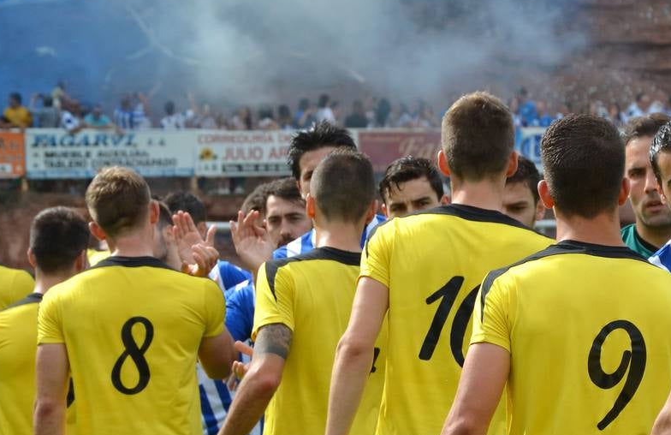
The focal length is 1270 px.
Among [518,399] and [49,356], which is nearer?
[518,399]

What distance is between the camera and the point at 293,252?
6.04 meters

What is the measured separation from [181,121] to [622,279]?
25.9 meters

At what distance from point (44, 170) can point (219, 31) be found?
40.9ft

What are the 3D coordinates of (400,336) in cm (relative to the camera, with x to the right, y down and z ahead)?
(21, 39, 418)

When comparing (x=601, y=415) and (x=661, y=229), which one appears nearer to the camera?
(x=601, y=415)

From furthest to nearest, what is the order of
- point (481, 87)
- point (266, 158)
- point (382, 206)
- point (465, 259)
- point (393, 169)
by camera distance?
point (481, 87) → point (266, 158) → point (382, 206) → point (393, 169) → point (465, 259)

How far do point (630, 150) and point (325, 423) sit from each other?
1.78 metres

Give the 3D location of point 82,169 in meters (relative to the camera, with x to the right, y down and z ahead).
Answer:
(-5.08, -0.97, 26.07)

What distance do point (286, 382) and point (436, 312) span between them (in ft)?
3.02

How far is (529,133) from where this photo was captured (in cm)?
2659

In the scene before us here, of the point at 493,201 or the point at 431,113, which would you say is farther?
the point at 431,113

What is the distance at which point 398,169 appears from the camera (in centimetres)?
607

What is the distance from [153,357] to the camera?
5197 mm

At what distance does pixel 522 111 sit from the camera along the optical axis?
3047 cm

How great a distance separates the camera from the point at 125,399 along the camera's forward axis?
5.20 m

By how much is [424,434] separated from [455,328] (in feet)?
1.18

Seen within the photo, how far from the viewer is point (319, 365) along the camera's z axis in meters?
4.79

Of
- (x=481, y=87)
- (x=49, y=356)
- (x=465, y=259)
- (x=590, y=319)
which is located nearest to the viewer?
(x=590, y=319)

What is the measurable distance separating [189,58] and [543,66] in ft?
36.2

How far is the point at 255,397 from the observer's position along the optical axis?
456 cm

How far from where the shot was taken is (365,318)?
4.07 metres

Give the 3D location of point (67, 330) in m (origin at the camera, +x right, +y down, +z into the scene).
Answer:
(-1.06, 0.45, 5.17)
